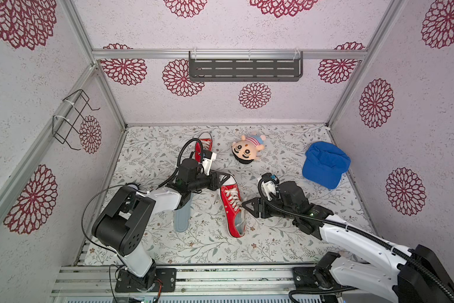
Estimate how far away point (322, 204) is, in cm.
94.1
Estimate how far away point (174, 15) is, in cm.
84.1
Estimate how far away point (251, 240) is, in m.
0.847
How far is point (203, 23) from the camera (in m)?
0.867
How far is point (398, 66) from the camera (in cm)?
81.6
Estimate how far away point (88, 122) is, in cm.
96.6
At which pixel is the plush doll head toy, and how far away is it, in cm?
(245, 151), 101.7 cm
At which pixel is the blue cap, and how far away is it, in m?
(324, 165), 1.023 m
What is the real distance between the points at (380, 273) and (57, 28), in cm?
121.4
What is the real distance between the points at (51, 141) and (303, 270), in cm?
94.8
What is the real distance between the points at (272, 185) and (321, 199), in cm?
35.6
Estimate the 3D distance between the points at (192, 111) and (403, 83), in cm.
92.0
